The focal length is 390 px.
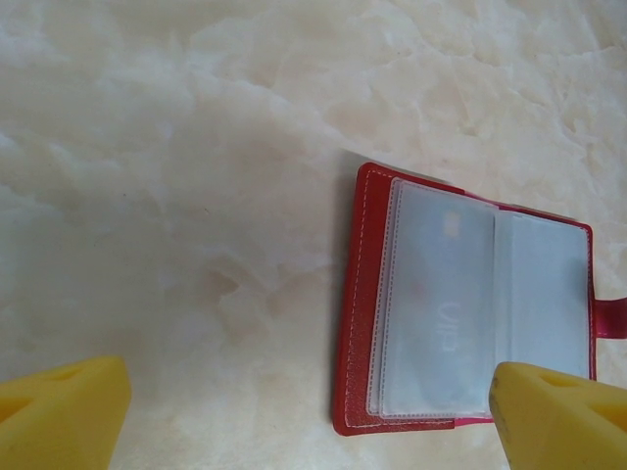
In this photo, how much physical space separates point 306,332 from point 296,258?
2.8 cm

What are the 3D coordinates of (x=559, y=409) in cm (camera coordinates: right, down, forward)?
(4.7, 3.2, 7.0)

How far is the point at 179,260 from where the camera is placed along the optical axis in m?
0.129

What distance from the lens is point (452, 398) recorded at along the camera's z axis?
157 mm

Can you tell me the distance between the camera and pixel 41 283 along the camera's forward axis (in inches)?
4.41

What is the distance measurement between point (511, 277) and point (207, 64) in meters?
0.161

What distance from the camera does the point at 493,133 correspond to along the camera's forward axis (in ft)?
0.660

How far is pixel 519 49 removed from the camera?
0.219 m

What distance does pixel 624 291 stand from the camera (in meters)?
0.235

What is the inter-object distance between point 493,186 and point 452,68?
0.064 metres

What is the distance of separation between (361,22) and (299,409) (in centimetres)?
16.6

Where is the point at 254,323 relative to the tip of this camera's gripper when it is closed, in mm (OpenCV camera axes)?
(-20, -4, 43)

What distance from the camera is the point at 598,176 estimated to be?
0.778 ft

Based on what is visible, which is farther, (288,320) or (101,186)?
(288,320)

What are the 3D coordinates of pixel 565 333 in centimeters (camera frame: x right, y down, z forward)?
(13.3, 4.9, 19.6)

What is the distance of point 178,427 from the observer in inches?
4.84

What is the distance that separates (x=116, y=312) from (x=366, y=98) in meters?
0.131

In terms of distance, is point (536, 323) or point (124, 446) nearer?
point (124, 446)

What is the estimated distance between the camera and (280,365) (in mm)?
139

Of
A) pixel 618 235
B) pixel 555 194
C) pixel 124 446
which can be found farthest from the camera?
pixel 618 235

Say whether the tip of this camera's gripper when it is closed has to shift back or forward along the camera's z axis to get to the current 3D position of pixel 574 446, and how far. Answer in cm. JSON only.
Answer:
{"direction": "back", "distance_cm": 2.7}

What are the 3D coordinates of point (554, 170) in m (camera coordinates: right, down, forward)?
(0.142, -0.039, 0.219)

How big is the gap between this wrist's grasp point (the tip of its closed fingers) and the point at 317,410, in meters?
0.058

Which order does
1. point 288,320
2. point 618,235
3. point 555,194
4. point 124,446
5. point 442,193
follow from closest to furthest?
1. point 124,446
2. point 288,320
3. point 442,193
4. point 555,194
5. point 618,235

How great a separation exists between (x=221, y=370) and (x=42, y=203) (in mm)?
77

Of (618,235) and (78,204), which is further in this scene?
(618,235)

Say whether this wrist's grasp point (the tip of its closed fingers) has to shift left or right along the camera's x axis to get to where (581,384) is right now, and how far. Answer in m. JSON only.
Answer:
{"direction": "right", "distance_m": 0.055}
